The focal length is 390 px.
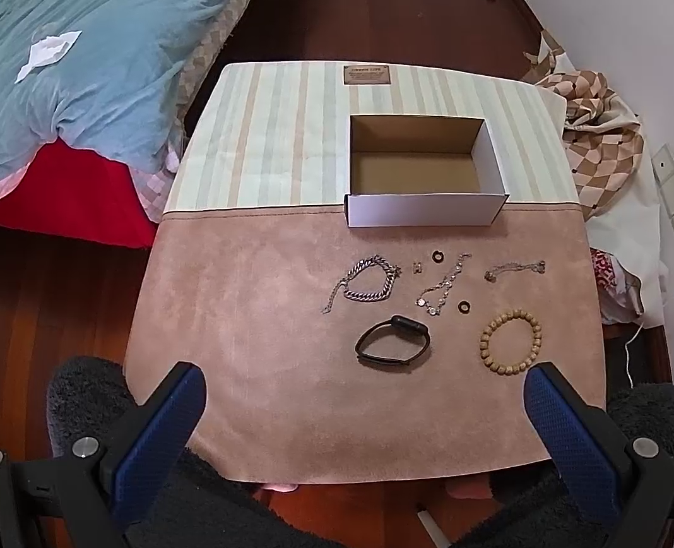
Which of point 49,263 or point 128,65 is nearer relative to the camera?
point 128,65

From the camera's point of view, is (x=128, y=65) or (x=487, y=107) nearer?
(x=128, y=65)

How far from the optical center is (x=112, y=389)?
1.203 feet

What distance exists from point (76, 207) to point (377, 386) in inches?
26.58

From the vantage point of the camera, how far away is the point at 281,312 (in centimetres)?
42.2

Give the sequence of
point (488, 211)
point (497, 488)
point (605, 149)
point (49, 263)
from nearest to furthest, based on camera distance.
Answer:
point (488, 211) < point (497, 488) < point (605, 149) < point (49, 263)

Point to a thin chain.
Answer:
(442,291)

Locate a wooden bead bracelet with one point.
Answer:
[512, 343]

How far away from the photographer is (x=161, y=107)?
19.76 inches

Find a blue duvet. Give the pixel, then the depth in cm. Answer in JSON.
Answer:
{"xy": [64, 76], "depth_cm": 40.3}

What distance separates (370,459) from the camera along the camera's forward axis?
0.36 m

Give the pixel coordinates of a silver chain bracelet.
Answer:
(368,283)

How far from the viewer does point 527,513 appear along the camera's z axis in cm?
30.7

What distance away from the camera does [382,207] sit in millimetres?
417

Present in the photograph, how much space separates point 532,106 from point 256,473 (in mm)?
651

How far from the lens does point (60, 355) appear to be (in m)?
0.84

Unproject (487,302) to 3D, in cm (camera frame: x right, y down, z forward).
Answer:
(17.0, 3.4, 41.6)

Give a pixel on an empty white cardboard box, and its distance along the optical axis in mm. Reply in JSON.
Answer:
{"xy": [426, 210], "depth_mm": 419}

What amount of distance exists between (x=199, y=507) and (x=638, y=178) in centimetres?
108.4

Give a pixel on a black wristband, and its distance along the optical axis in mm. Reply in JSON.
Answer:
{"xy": [393, 349], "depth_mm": 402}

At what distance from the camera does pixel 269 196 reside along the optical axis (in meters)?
0.48

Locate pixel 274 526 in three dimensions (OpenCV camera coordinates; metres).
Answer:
(-0.061, 0.234, 0.300)

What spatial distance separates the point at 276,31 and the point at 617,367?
1.63 metres
